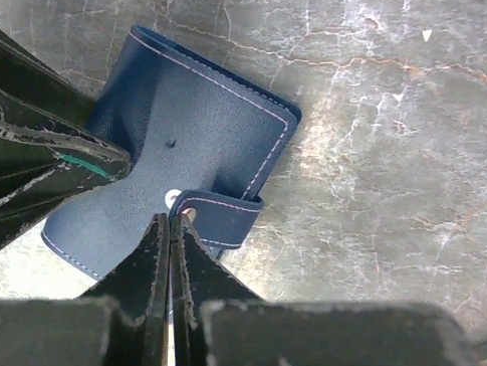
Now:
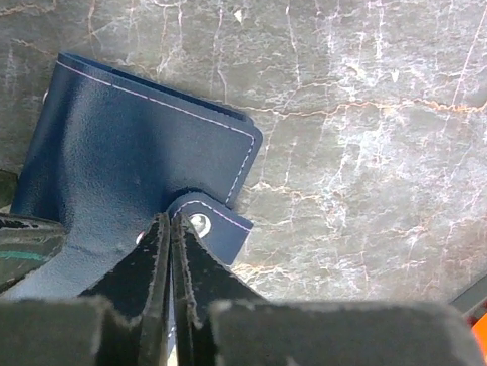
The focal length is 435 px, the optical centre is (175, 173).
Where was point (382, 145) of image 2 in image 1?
[405, 112]
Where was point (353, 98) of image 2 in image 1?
[372, 53]
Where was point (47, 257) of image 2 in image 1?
moved
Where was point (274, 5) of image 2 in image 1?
out of view
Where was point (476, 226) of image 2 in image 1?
out of view
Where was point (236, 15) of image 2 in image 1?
out of view
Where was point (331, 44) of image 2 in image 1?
out of view
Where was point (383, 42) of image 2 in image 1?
out of view
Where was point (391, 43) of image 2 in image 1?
out of view
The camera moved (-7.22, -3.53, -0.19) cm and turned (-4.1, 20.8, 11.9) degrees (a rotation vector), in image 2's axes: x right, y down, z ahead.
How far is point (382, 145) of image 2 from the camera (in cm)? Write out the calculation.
Same point in image 1: (405, 112)
Lens distortion: small
With the camera's turn undone = (405, 112) rotated by (4.1, -20.8, -11.9) degrees = (213, 61)
Disparity in x = 213 − 382 = -169 px
Pixels from centre = 213 − 175 = 38 px
Depth = (focal length × move right − pixels from centre × move ahead) ÷ disparity = (435 × (-7.22) − 38 × (-0.19)) ÷ (-169) = (-3140.7 − (-7.22)) ÷ (-169) = -3133.48 ÷ (-169) = 18.5 cm
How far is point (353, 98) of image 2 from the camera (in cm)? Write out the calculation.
Same point in image 1: (372, 53)
Lens distortion: small
With the camera's turn undone = (372, 53) rotated by (4.1, -20.8, -11.9) degrees = (176, 9)
Disparity in x = 176 − 353 = -177 px
Pixels from centre = 176 − 175 = 1 px
Depth = (focal length × move right − pixels from centre × move ahead) ÷ disparity = (435 × (-7.22) − 1 × (-0.19)) ÷ (-177) = (-3140.7 − (-0.19)) ÷ (-177) = -3140.51 ÷ (-177) = 17.7 cm
